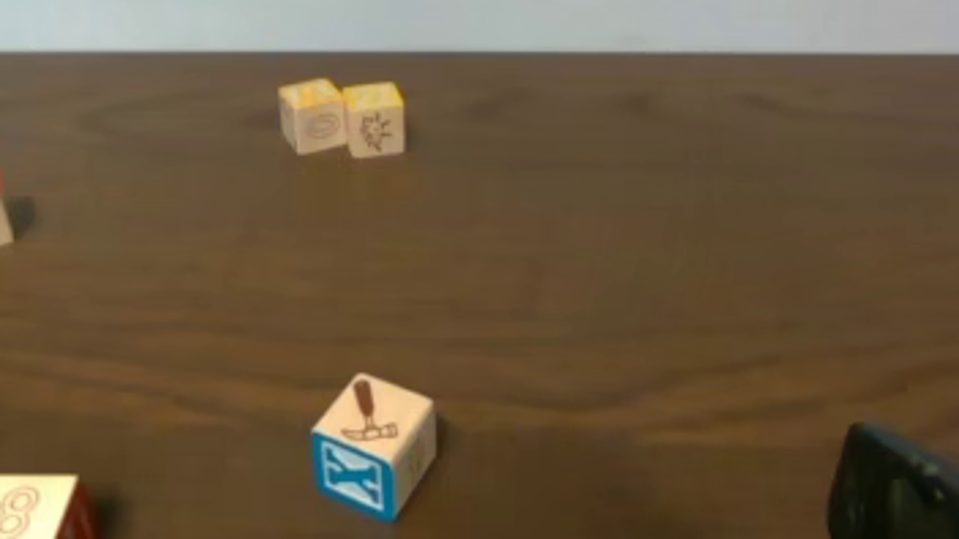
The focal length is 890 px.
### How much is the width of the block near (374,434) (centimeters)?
3.8cm

